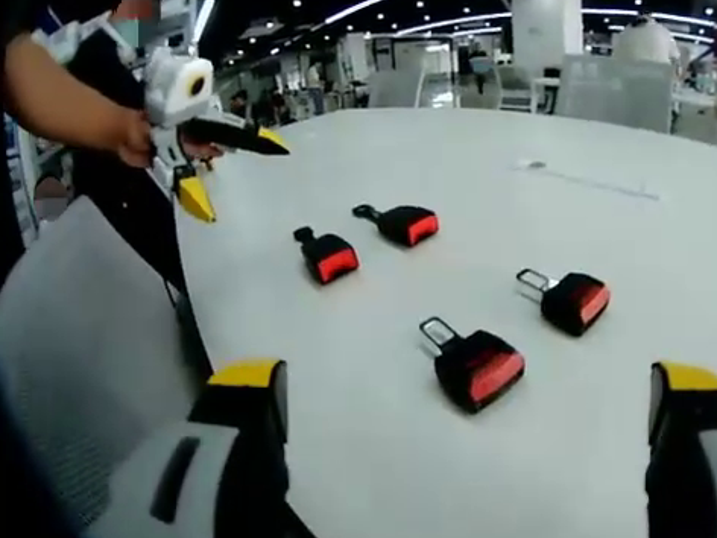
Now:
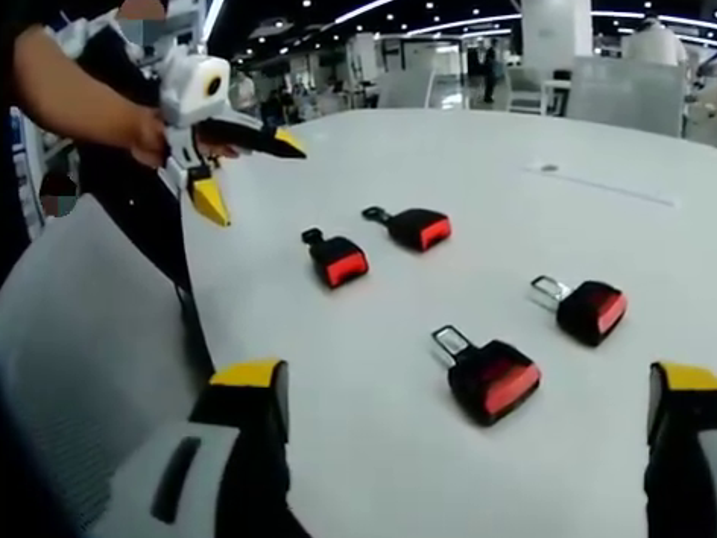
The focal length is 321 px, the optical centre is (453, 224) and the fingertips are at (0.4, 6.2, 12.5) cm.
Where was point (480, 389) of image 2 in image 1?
[465, 378]
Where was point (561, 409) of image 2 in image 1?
[547, 398]
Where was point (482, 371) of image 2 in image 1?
[467, 360]
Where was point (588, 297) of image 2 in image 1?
[572, 288]
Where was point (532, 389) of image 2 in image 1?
[516, 377]
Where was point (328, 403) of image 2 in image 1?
[321, 396]
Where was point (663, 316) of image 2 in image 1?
[647, 306]
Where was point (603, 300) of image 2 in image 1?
[586, 291]
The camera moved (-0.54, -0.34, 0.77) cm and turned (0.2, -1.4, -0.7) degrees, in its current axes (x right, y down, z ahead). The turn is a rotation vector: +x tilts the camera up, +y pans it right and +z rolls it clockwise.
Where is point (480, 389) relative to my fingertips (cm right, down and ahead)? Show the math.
Match in image 1: (465, 378)
Lens distortion: too large to triangulate
Estimated depth ≈ 17.7 cm
Right of the camera ≈ 1.6 cm
Down from the camera ≈ 10.1 cm
From the fingertips = (right, down, depth) - fingertips = (1.6, 10.1, 17.7) - (0.4, 6.2, 12.5) = (1.2, 3.9, 5.2) cm
Would the fingertips close on that exact spot? no
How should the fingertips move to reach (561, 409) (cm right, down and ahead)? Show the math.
Match in image 1: (547, 398)
Lens distortion: too large to triangulate
Estimated depth ≈ 18.0 cm
Right of the camera ≈ 7.2 cm
Down from the camera ≈ 12.3 cm
From the fingertips = (right, down, depth) - fingertips = (7.2, 12.3, 18.0) - (0.4, 6.2, 12.5) = (6.8, 6.1, 5.5) cm
Would the fingertips close on that exact spot? no
